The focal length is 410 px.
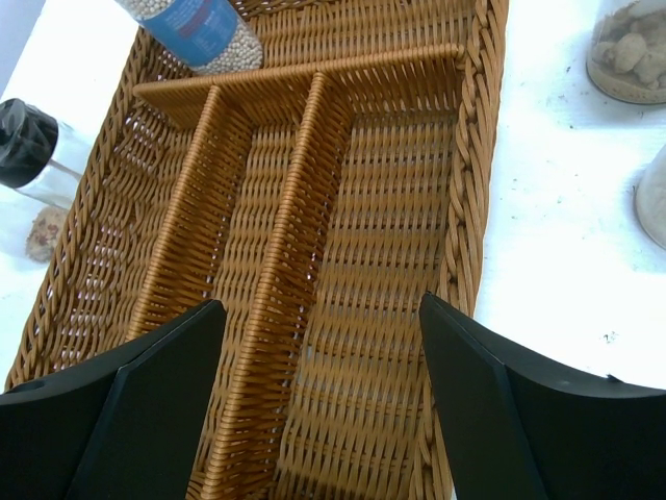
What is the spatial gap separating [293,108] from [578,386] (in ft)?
0.869

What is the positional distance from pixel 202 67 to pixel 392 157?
0.173 meters

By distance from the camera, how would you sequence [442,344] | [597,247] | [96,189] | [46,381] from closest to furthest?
[46,381] < [442,344] < [597,247] < [96,189]

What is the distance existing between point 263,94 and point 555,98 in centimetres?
18.6

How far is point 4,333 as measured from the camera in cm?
39.9

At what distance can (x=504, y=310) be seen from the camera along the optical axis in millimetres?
222

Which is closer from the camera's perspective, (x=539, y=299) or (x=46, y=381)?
(x=46, y=381)

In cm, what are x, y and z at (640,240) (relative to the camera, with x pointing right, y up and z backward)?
(15.5, 0.7, -20.5)

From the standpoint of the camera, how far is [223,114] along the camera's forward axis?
0.955ft

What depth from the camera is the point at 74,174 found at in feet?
1.038

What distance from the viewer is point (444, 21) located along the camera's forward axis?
280mm

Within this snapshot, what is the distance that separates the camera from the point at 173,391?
103 millimetres

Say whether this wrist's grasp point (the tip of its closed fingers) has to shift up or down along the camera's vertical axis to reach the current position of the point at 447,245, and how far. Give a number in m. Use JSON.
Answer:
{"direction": "up", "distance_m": 0.023}

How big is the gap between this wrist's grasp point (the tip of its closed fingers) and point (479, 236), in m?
0.078

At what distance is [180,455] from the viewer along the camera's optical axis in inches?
4.22

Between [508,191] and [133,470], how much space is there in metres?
0.227

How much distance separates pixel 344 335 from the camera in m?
0.245

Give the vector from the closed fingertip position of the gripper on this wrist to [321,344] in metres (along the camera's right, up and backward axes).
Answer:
(-0.003, -0.036, -0.101)

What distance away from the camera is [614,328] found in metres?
0.199

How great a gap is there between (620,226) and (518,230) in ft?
0.161

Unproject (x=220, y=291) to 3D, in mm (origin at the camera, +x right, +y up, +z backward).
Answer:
(-82, -27, -292)

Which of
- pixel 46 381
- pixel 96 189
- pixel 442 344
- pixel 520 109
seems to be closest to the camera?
pixel 46 381

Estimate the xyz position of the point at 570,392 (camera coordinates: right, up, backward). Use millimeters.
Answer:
(36, -21, -61)

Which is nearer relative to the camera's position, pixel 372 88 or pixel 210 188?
pixel 372 88

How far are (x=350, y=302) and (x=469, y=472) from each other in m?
0.157

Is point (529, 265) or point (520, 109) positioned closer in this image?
point (529, 265)

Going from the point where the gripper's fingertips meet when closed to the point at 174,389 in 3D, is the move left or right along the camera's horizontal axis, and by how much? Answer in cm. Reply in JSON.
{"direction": "left", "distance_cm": 3.6}
